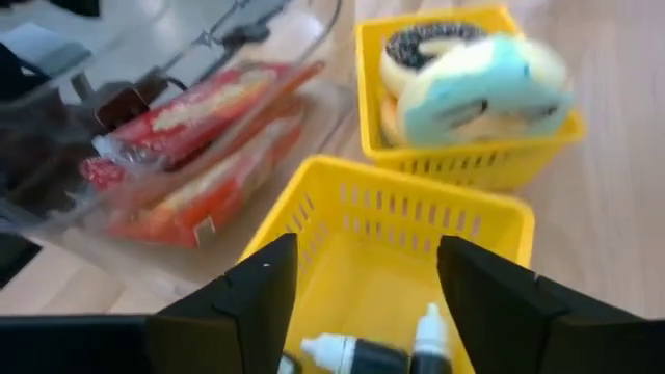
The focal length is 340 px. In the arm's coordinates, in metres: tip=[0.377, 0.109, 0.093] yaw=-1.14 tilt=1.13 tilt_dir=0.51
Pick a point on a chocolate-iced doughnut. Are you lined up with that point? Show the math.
Chocolate-iced doughnut: at (405, 58)
Spot straight below the gripper: (381, 335)
Error right in the picture ~ 0.033 m
Error up in the picture ~ 0.143 m
Picture right, in the arm's axes = (cos(yaw), sin(yaw)) = (cos(-1.14), sin(-1.14)) = (0.418, -0.909)
Picture up, in the arm's axes = (-sin(yaw), cos(yaw)) = (0.909, 0.418)
Move = error right * picture right + error up * picture up = 0.033 * (0.418, -0.909) + 0.143 * (0.909, 0.418) = (0.144, 0.030) m
New position = tip + move = (0.377, 0.109) + (0.144, 0.030) = (0.521, 0.139) m
Distance to move = sqrt(0.144**2 + 0.030**2) = 0.147 m
Lined up (within 0.02 m)? 0.147 >= 0.02, so no
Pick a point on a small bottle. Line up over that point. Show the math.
Small bottle: at (347, 354)
Spot straight below the gripper: (381, 335)
Error right in the picture ~ -0.015 m
Error up in the picture ~ -0.014 m
Picture right, in the arm's axes = (cos(yaw), sin(yaw)) = (cos(-1.14), sin(-1.14)) = (0.418, -0.909)
Picture up, in the arm's axes = (-sin(yaw), cos(yaw)) = (0.909, 0.418)
Move = error right * picture right + error up * picture up = -0.015 * (0.418, -0.909) + (-0.014) * (0.909, 0.418) = (-0.019, 0.008) m
New position = tip + move = (0.377, 0.109) + (-0.019, 0.008) = (0.358, 0.117) m
Distance to move = sqrt((-0.019)**2 + 0.008**2) = 0.021 m
Lined up to begin with (within 0.02 m)? 0.021 >= 0.02, so no
